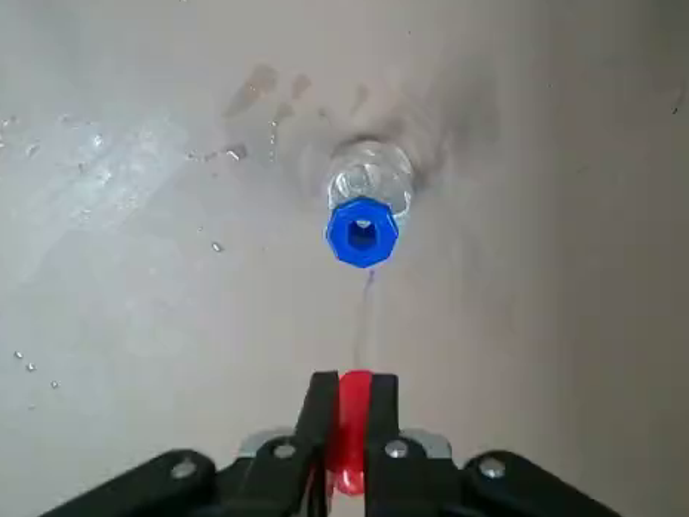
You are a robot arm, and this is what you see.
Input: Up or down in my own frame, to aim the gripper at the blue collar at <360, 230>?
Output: Shift up.
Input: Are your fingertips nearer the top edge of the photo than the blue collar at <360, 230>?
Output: No.
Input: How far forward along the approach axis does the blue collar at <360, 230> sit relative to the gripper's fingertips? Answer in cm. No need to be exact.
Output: Something like 14 centimetres.
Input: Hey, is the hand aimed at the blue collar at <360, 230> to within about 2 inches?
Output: yes
